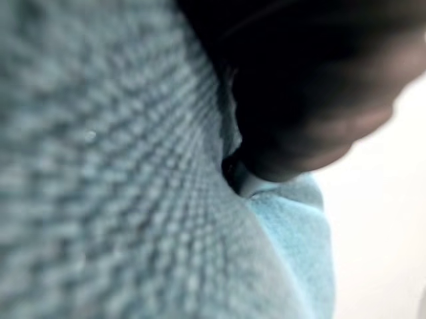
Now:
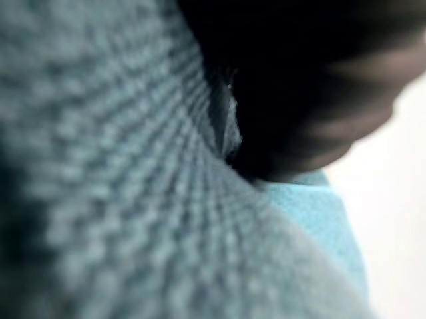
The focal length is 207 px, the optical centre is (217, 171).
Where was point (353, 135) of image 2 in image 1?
on the gripper
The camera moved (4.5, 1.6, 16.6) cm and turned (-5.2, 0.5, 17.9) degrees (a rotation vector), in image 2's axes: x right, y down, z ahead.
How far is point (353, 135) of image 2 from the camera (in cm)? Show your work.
Match in image 1: it moves with the camera, so can't triangulate
Depth ≈ 6.5 cm
